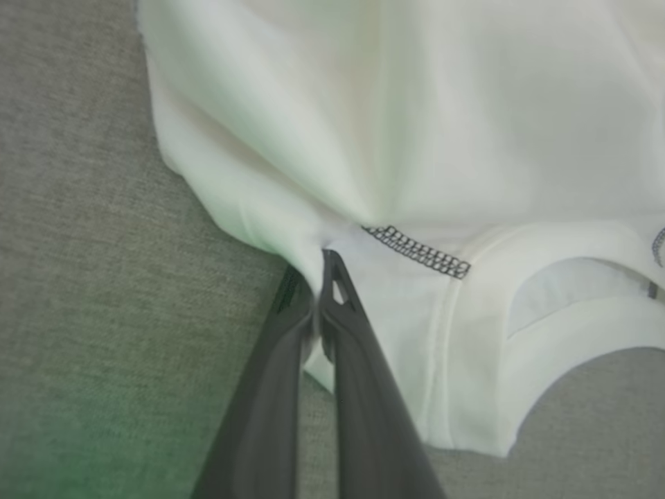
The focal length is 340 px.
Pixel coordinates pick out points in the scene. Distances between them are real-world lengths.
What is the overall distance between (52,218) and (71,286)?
0.059 ft

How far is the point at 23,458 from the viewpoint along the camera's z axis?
7.0 centimetres

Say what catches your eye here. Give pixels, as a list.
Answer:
- garment (429,138)

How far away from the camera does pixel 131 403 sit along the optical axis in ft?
0.265

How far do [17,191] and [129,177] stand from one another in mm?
26

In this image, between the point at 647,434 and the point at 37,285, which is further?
the point at 647,434

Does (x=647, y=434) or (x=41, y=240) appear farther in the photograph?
(x=647, y=434)

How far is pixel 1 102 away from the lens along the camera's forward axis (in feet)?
0.251

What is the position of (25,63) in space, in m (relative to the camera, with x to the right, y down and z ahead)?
(-0.082, -0.050, 0.080)

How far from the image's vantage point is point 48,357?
75 millimetres

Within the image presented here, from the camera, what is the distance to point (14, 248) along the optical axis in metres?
0.075

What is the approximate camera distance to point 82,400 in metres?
0.077

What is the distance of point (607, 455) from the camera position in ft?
0.500

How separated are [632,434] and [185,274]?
0.672 feet

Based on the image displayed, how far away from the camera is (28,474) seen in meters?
0.070

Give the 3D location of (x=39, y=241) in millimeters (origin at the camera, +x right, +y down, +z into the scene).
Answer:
(-72, -2, 77)

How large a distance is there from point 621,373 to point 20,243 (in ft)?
0.755
